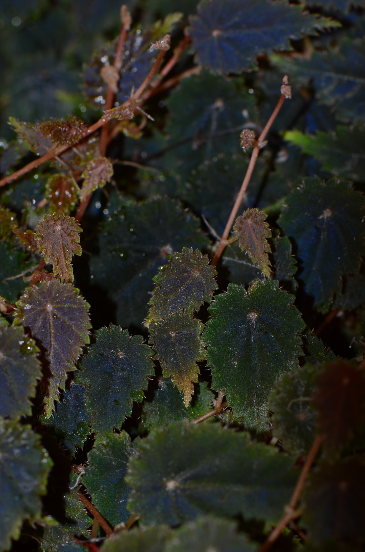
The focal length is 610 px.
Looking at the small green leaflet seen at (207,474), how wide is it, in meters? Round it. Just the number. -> 0.02
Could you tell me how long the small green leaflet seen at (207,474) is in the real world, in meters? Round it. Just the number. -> 0.04
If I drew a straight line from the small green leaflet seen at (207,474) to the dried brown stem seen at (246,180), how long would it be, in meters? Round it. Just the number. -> 0.07
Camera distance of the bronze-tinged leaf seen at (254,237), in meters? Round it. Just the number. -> 0.16
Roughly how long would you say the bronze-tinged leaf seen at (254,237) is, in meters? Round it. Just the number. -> 0.02
